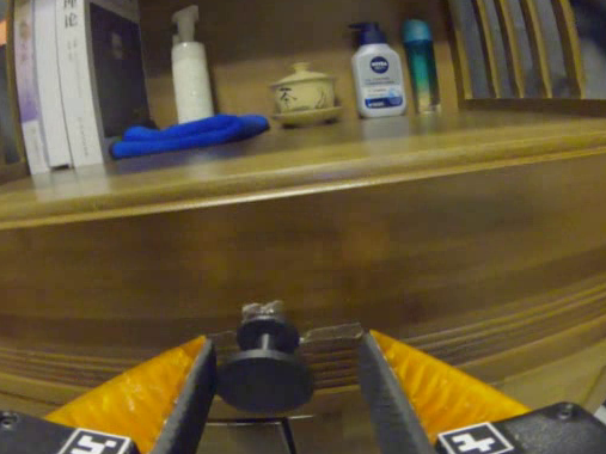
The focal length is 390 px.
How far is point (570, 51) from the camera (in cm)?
28.4
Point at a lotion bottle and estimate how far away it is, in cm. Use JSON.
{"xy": [378, 74], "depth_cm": 49.1}
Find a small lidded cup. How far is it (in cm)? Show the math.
Pixel: (303, 94)
Endpoints: (273, 99), (334, 91)
Span in pixels = sqrt((334 - 273)^2 + (99 - 91)^2) = 62 px
Real span: about 8.0 cm
Distance from the camera = focal length * real span / span in pixels = 390 * 8.0 / 62 = 50.3 cm
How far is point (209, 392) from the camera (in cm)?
11.5
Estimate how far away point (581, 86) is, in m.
0.285
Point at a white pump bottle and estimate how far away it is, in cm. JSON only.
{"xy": [191, 67], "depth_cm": 47.0}
